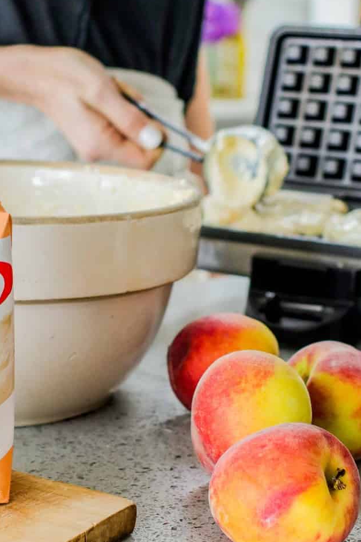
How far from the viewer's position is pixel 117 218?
695 millimetres

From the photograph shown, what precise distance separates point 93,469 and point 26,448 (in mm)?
63

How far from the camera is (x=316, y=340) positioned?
1029mm

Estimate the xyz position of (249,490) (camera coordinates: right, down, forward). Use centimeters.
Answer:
(4, 12, 55)

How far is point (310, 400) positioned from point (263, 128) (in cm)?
84

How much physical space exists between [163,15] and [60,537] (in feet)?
3.48

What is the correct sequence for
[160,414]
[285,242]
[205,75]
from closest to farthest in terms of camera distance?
[160,414] → [285,242] → [205,75]

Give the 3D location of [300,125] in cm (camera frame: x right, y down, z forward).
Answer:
(18, -22, 147)

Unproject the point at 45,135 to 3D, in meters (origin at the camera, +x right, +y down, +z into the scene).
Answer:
(-0.19, -0.19, 1.34)

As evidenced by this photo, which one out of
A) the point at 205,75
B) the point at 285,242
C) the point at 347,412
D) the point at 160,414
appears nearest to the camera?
the point at 347,412

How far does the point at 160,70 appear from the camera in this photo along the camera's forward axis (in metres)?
1.53

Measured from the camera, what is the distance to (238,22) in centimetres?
335

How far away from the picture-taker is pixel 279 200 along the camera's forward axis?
1330 mm

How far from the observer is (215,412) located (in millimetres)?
635

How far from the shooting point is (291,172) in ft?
4.80

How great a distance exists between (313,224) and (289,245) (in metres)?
0.08

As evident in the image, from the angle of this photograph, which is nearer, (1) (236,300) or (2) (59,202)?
(2) (59,202)

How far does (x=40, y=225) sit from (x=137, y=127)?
49 cm

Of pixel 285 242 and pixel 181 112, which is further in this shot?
pixel 181 112

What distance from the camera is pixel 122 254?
71cm

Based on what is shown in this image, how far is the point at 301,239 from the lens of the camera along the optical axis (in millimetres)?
1097

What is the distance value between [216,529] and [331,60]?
1.02 m

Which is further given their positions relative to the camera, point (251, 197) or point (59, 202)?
point (251, 197)
